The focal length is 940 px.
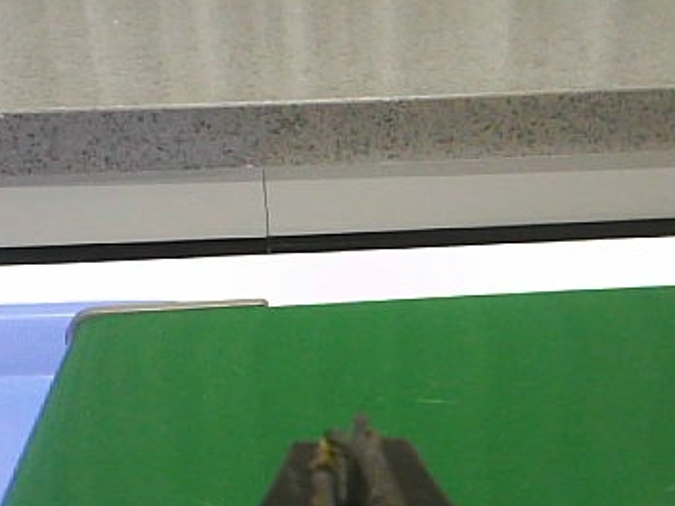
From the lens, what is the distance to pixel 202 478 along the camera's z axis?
28.6 cm

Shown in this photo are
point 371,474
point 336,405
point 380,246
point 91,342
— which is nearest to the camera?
point 371,474

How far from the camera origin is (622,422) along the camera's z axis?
0.300 metres

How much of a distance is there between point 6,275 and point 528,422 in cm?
36.3

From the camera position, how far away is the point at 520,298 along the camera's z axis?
0.375 meters

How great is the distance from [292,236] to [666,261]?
219 millimetres

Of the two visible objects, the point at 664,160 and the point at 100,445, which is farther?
the point at 664,160

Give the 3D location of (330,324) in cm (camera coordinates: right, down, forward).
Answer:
(-0.3, 2.8, 36.2)

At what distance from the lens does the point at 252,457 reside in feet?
0.962

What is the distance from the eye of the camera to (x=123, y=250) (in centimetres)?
57.9

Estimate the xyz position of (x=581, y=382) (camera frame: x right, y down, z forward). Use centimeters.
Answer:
(8.4, 4.5, 32.2)

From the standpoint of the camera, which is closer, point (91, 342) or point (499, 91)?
point (91, 342)

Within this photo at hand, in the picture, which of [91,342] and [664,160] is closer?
[91,342]

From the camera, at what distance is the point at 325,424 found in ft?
1.005

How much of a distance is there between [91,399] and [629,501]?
18.0 cm

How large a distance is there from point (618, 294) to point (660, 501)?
0.395 ft

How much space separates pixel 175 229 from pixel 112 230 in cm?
3.8

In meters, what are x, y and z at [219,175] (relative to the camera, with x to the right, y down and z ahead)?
(-0.069, -0.046, 0.556)

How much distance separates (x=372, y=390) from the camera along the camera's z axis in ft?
1.058

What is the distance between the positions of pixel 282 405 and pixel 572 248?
0.284 meters

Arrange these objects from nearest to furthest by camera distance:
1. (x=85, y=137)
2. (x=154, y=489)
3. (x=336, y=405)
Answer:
(x=154, y=489)
(x=336, y=405)
(x=85, y=137)

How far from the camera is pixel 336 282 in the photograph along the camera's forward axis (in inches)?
20.98

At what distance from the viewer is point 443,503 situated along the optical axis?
0.096 m
